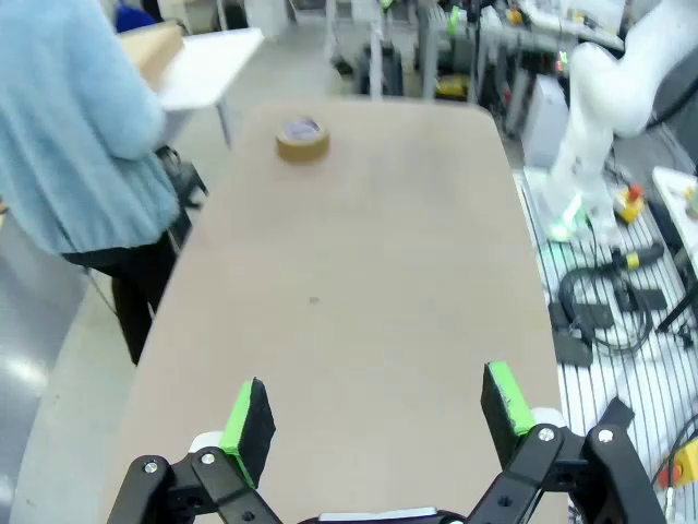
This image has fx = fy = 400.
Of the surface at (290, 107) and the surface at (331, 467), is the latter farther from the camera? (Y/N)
N
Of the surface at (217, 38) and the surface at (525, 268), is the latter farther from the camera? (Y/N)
N
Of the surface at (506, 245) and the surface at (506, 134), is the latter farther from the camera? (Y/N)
Y
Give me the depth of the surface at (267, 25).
336.1 cm
